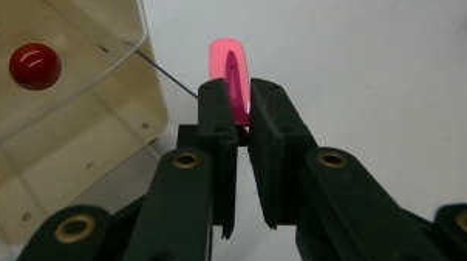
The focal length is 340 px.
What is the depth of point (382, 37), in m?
0.328
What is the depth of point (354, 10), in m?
0.362
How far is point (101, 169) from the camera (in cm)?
22.9
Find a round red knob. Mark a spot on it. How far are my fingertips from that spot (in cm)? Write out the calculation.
Where the fingertips would meet: pixel (240, 102), depth ≈ 11.2 cm
Round red knob: pixel (36, 67), depth ≈ 11.8 cm
Forward = object depth − fingertip depth = 11.8 − 11.2 = 0.6 cm
Right of the fingertips ≈ -7.2 cm
Down from the fingertips ≈ -1.2 cm
Distance = √(forward² + right² + down²) = √(0.6² + (-7.2)² + (-1.2)²) = 7.3 cm
